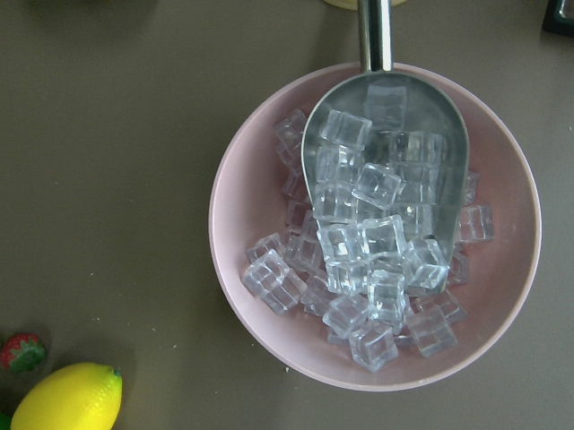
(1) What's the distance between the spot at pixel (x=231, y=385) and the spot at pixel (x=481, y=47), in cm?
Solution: about 35.3 cm
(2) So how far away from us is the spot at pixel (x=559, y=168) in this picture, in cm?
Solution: about 33.5 cm
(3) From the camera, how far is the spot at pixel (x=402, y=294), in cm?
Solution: about 25.9 cm
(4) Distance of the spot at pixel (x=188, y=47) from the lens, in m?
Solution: about 0.369 m
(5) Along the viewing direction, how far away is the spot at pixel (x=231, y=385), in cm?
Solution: about 35.2 cm
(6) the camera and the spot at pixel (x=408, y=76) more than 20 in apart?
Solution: nope
